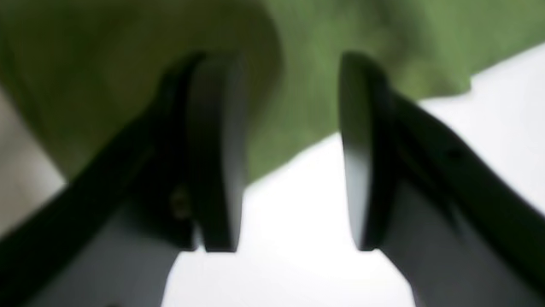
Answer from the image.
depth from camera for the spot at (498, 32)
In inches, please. Maybe 5.8 inches.
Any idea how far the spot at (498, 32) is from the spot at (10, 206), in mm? Roughly 155 millimeters in a straight line.
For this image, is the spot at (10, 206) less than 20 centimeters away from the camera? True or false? True.
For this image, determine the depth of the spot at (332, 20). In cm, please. That's 13.2 centimeters.
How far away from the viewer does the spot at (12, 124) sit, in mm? The depth is 123 millimeters.
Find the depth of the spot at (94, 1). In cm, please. Roughly 11.7 centimeters.
